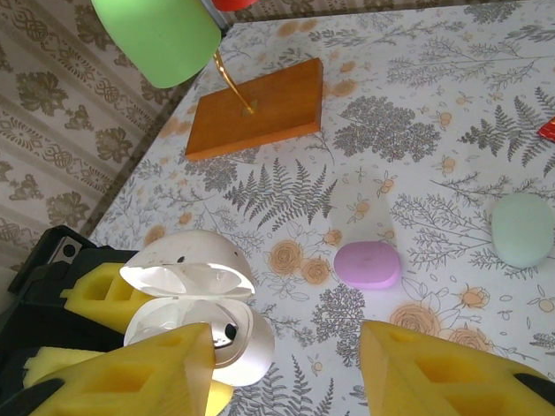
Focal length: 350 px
Checking: how far is the lilac case at (367,264) from my camera right now? Roughly 30.6 centimetres
If I'm looking through this camera, how far away is the pale green case at (524,229)? Roughly 26.2 centimetres
Depth to the point at (399,320), please. Roughly 29.7 centimetres
Estimate depth: the point at (287,305). Roughly 35.3 centimetres
